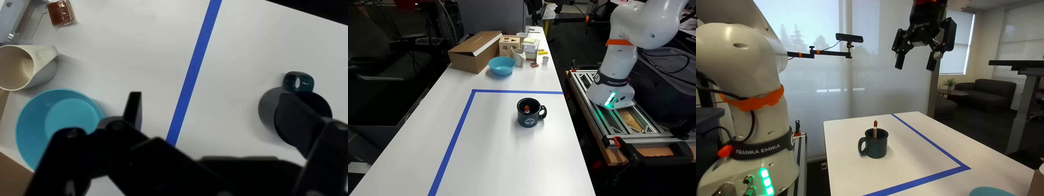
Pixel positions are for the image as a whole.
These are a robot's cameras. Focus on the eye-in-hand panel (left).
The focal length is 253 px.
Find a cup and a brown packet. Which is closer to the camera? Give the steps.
Cup: pixel (268, 107), depth ≈ 48.6 cm
Brown packet: pixel (60, 12), depth ≈ 53.7 cm
Comparison: 48.6 < 53.7
Answer: cup
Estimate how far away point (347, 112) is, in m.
0.53
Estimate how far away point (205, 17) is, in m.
0.53
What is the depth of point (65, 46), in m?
0.54
